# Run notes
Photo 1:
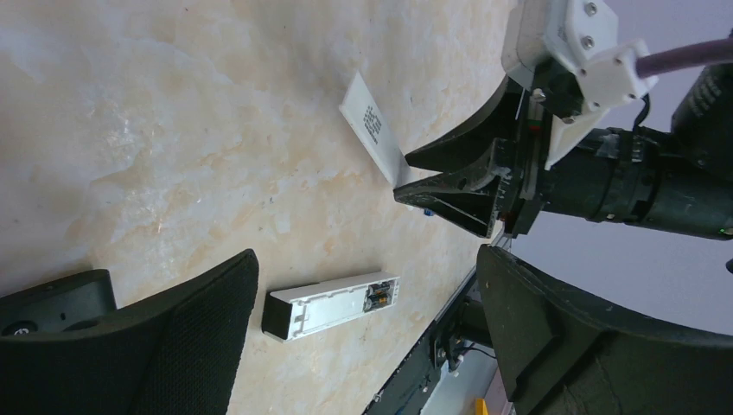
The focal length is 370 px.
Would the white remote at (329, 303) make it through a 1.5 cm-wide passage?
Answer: No.
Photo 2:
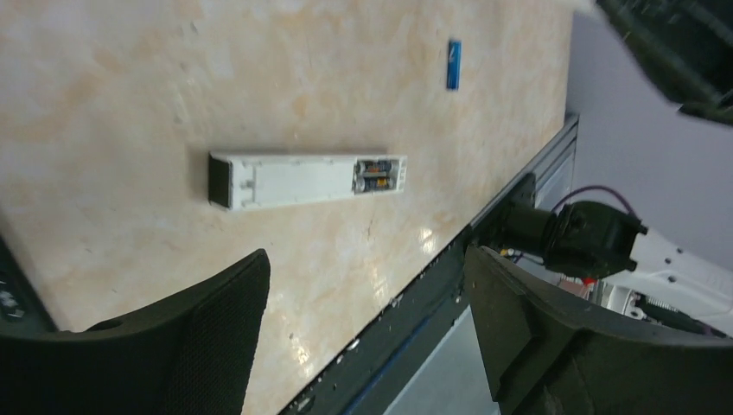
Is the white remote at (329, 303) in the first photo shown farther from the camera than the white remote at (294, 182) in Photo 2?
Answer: Yes.
